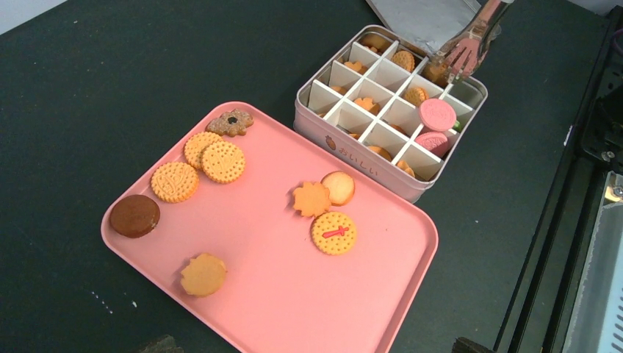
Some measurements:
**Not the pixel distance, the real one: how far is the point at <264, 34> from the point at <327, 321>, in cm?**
40.2 centimeters

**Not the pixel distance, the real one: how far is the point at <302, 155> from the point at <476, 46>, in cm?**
23.2 centimeters

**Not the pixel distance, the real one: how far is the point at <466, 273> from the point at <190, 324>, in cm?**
28.6 centimeters

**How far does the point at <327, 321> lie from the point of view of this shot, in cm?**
It's about 30.6 centimeters away.

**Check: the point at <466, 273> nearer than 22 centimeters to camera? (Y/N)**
N

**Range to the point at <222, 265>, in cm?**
It's about 30.8 centimeters away.

